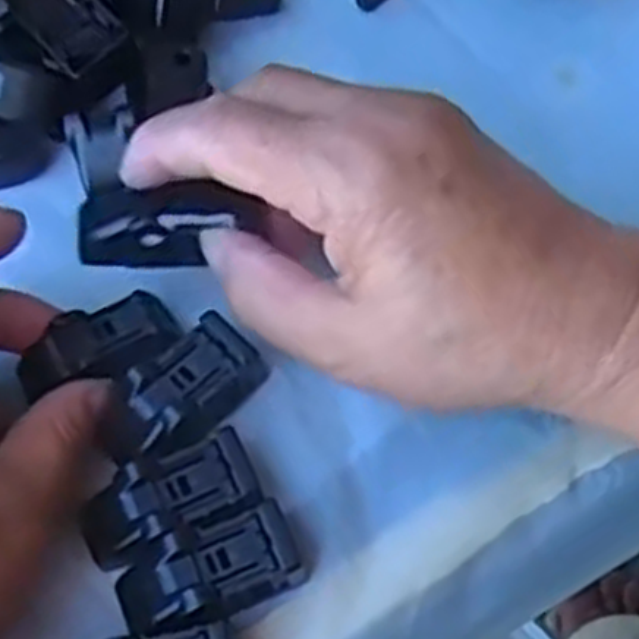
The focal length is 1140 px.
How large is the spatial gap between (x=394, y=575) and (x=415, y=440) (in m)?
0.040

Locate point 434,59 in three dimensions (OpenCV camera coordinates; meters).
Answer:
(0.039, -0.086, 0.386)

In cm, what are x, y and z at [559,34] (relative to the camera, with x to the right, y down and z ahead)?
(8.0, -9.4, 38.3)

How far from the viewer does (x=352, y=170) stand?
10.72 inches

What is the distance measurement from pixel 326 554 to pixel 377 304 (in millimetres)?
76

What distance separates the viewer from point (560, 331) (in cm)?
27.3

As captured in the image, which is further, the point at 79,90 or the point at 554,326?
the point at 79,90

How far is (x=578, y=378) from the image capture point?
279 millimetres

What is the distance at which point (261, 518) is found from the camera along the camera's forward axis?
30.4cm

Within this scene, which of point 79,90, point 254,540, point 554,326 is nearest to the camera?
point 554,326

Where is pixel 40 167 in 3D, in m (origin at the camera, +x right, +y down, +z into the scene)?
(-0.087, -0.047, 0.367)

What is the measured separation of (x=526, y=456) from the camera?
319mm

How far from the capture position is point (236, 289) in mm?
305

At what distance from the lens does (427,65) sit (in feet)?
1.262

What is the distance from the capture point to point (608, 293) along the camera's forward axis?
0.913 feet

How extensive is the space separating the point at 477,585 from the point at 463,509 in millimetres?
22

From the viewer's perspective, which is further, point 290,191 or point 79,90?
point 79,90

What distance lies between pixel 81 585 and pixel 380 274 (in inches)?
4.79

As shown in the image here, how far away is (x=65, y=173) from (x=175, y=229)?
6.6 cm

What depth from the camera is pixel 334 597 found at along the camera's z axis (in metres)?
0.305

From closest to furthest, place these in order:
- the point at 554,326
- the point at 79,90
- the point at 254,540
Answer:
1. the point at 554,326
2. the point at 254,540
3. the point at 79,90
